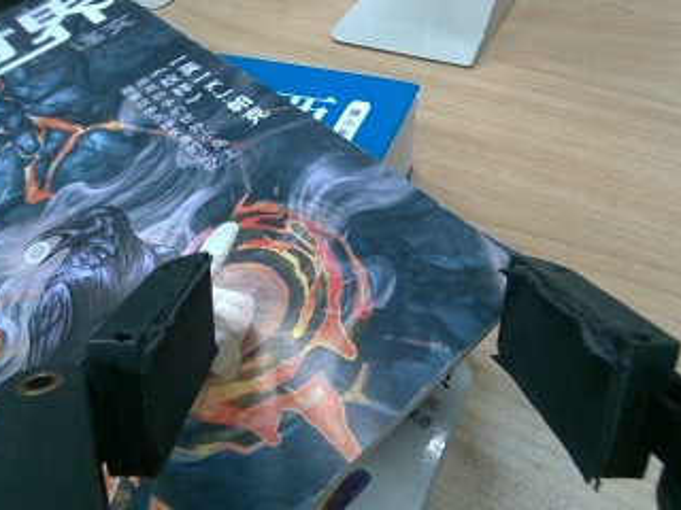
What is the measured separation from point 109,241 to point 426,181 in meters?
0.123

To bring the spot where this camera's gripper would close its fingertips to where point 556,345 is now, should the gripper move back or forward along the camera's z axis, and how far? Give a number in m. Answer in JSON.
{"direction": "back", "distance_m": 0.036}

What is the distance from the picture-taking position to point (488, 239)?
4.37 inches

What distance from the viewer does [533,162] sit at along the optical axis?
0.192 metres

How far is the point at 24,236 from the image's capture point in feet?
0.419

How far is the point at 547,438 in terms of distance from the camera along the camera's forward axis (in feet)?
0.442

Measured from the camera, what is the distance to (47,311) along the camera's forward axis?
4.43 inches

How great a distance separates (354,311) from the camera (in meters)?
0.104

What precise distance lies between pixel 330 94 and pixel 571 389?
0.125 m

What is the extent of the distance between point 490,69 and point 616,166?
3.10 inches

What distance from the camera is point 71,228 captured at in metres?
0.128

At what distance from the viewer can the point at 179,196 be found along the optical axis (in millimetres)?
130

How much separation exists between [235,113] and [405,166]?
6.9cm

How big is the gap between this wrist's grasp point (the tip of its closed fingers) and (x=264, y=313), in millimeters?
23

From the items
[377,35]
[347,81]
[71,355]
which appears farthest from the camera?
[377,35]

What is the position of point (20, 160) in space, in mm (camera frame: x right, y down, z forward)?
(-106, -32, 148)

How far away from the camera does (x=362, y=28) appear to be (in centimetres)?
25.9

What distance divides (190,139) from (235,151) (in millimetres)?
18

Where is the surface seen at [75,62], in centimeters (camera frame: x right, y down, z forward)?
(-10.7, -7.8, 18.0)

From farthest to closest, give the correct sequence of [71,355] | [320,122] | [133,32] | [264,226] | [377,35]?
1. [377,35]
2. [133,32]
3. [320,122]
4. [264,226]
5. [71,355]

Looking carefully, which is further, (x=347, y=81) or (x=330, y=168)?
(x=347, y=81)

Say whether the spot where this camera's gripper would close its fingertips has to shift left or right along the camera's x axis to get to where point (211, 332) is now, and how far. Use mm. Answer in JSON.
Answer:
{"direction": "left", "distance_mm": 29}

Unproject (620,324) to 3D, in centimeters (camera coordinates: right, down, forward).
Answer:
(3.9, 1.0, 6.6)

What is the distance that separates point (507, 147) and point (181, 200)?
0.451 ft

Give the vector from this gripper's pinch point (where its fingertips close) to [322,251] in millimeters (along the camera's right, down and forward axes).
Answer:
(-8, -7, 1)

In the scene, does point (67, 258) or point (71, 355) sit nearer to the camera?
point (71, 355)
